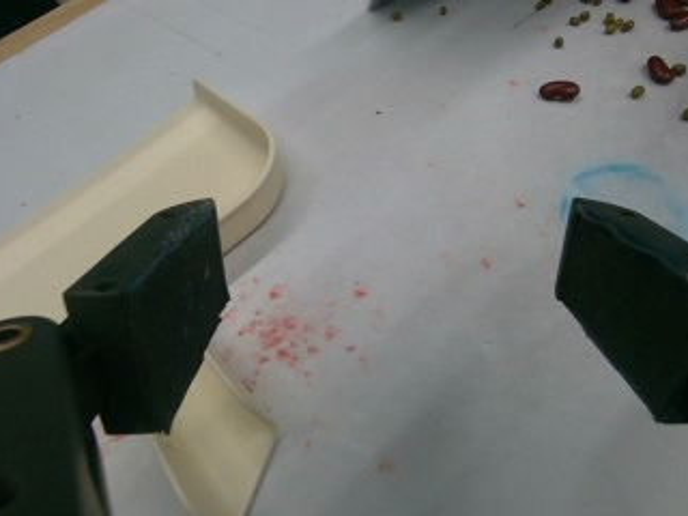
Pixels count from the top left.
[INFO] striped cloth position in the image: striped cloth not found
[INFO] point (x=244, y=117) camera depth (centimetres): 21
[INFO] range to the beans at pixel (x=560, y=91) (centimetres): 20
